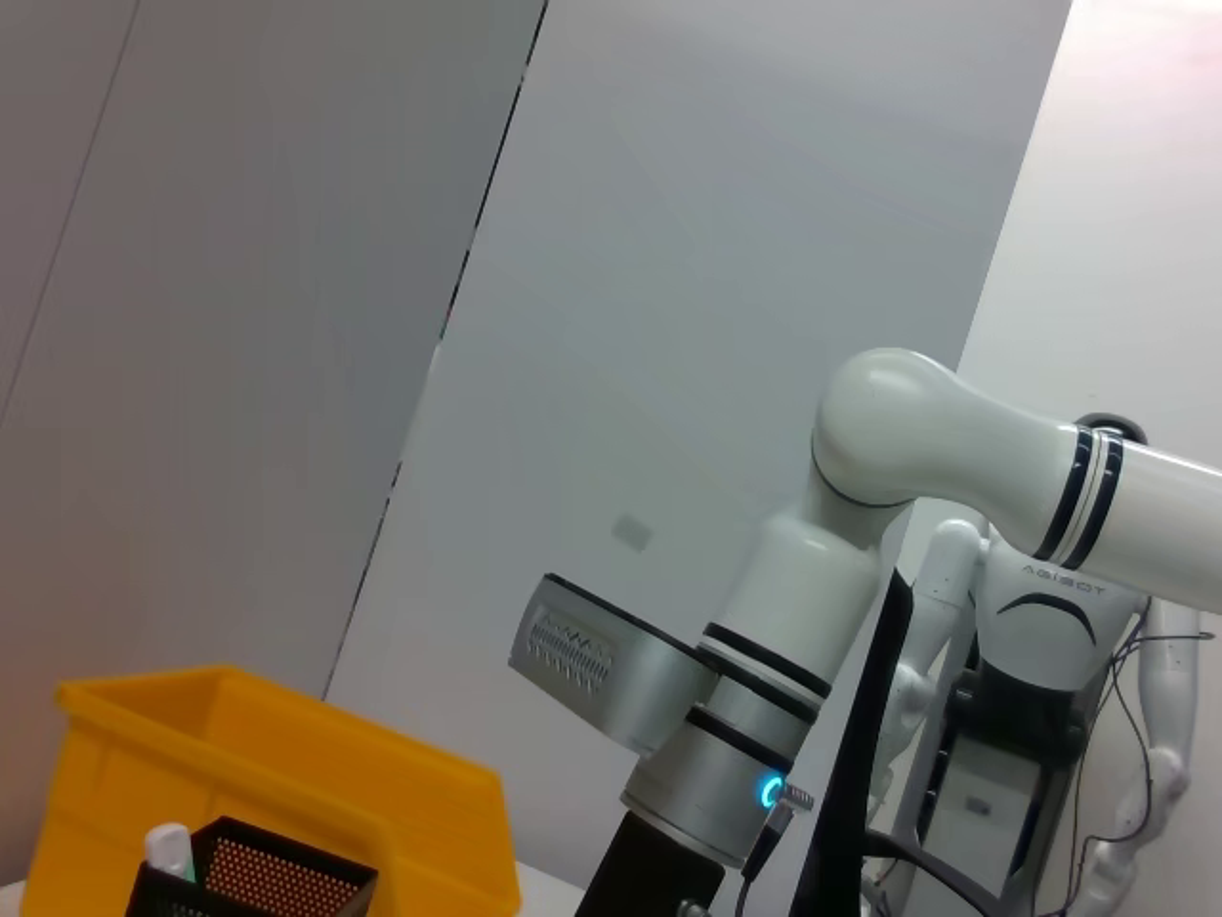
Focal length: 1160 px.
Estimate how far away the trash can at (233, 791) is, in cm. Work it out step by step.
True size ≈ 22.0 cm
Endpoints: (50, 791), (503, 791)
Size in the image = 503 − 50 = 453 px
Depth = focal length × true size ÷ size in the image = 1160 × 22.0 ÷ 453 = 56.3 cm
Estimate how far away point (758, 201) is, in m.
0.904
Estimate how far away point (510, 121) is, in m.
0.950
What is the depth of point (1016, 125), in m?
0.868
